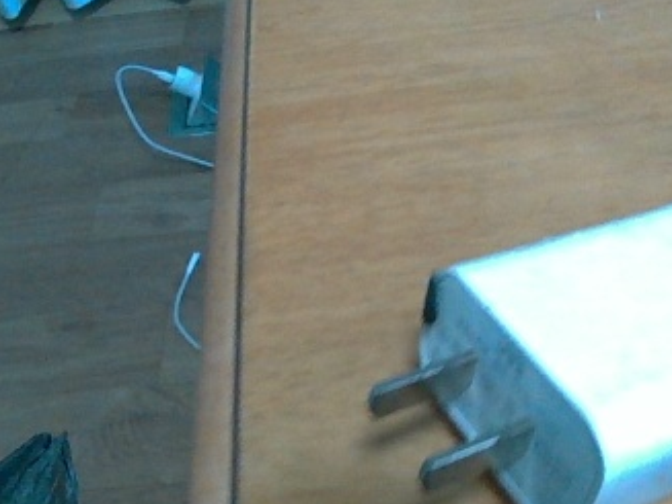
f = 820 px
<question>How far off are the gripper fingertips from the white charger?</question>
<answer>The white charger is 4cm away.</answer>
